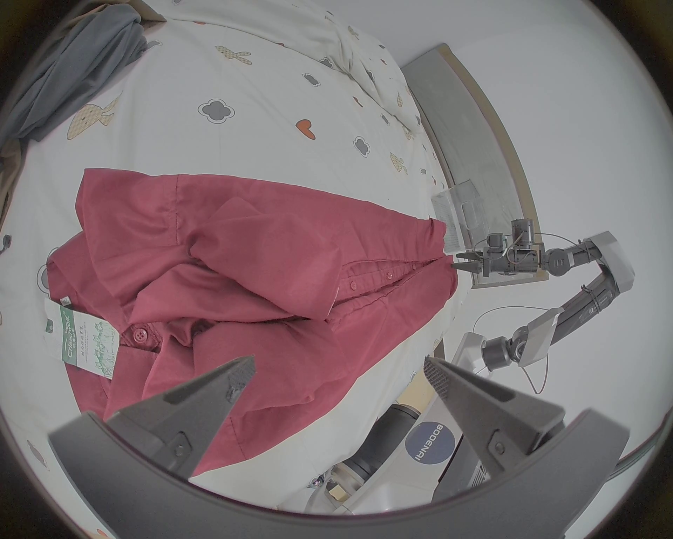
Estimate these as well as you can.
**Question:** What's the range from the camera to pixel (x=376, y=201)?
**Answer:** Roughly 34.1 centimeters.

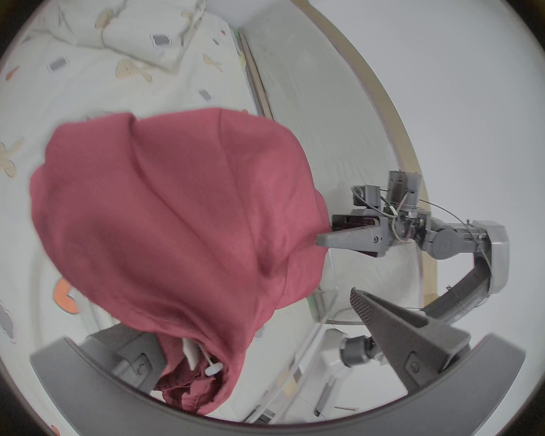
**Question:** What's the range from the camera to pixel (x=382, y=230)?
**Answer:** Roughly 14.4 centimeters.

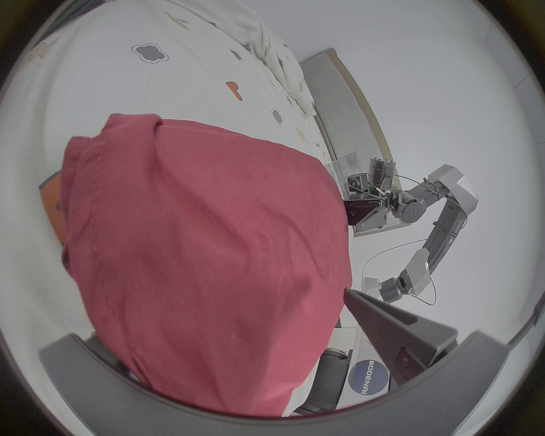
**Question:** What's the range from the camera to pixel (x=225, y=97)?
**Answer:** Roughly 16.7 centimeters.

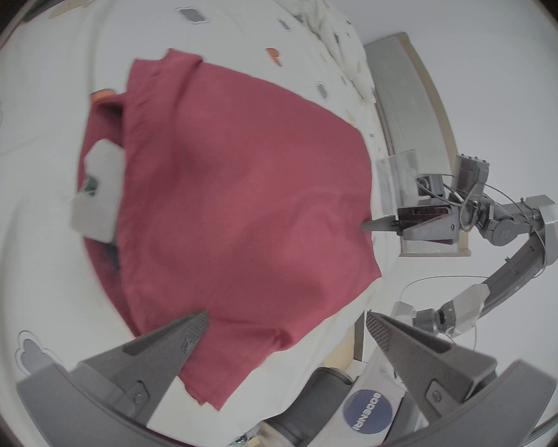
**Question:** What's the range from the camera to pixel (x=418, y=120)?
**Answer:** Roughly 68.5 centimeters.

